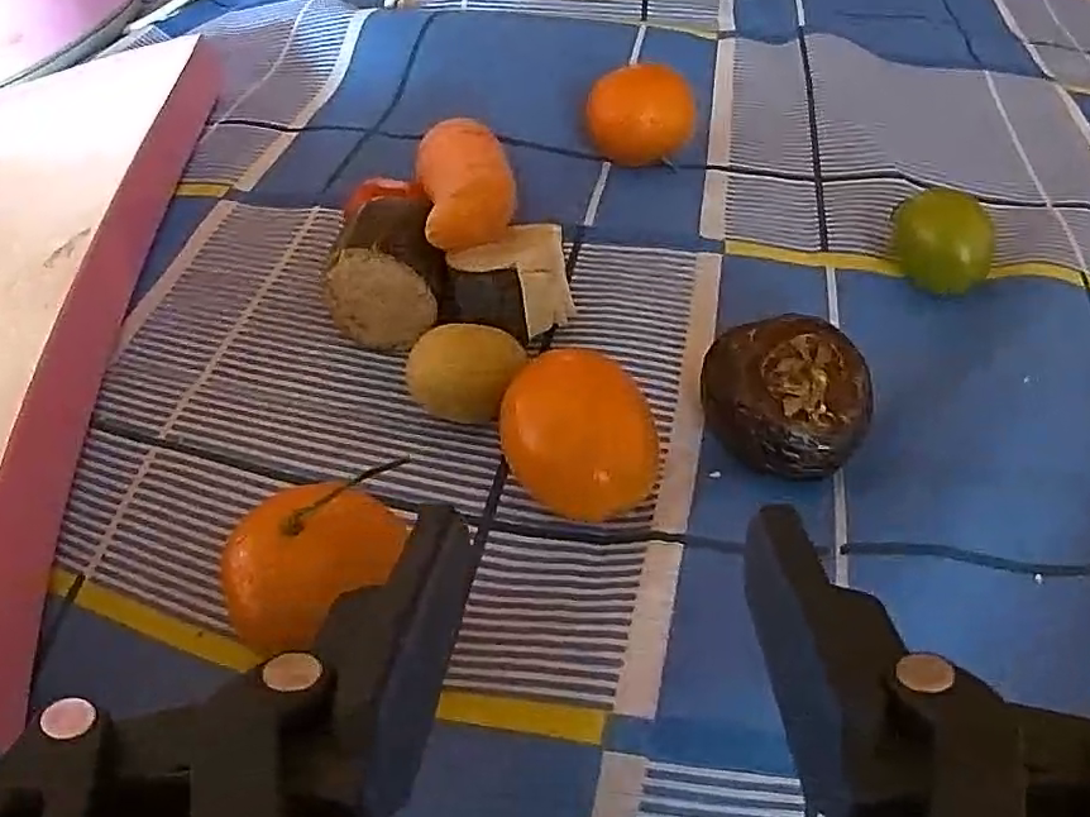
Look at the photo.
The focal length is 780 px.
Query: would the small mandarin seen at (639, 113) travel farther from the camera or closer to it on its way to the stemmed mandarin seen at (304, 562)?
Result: closer
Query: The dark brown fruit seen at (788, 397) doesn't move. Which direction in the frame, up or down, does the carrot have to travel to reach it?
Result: down
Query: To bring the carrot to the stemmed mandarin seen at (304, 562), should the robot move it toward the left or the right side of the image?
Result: left
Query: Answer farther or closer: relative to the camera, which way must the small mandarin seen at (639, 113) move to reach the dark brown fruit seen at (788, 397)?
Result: closer
